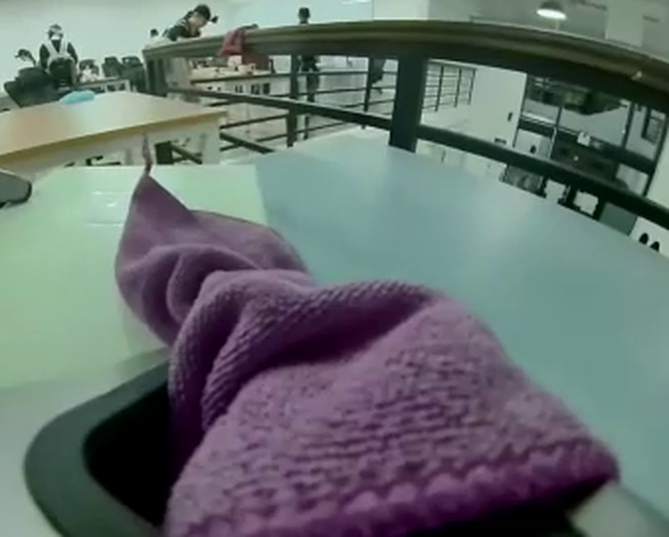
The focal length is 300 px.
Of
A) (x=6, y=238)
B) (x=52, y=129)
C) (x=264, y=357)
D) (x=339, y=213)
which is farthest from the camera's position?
(x=52, y=129)

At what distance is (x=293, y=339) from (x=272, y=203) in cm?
30.3

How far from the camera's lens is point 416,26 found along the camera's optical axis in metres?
0.532

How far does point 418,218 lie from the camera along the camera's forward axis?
1.281 ft

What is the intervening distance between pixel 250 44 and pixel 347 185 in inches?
28.75

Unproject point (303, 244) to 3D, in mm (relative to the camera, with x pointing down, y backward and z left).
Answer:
(-24, -308, 30)

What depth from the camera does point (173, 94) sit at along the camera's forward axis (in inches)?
52.61

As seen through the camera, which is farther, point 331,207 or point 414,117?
point 414,117

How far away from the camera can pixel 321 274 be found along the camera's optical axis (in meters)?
0.275

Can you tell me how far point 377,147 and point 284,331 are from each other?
0.597 m

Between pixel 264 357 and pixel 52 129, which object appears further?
pixel 52 129

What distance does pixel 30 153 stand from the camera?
44.0 cm

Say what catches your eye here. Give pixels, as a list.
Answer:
- bunched cloth (355, 409)

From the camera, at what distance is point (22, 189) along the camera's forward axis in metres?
0.165

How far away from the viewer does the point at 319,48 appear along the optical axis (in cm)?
67.3

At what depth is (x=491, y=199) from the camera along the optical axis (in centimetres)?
47.7

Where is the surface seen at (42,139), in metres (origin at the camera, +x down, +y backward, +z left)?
(-0.322, -0.489, 0.762)

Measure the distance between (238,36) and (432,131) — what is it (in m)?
0.695
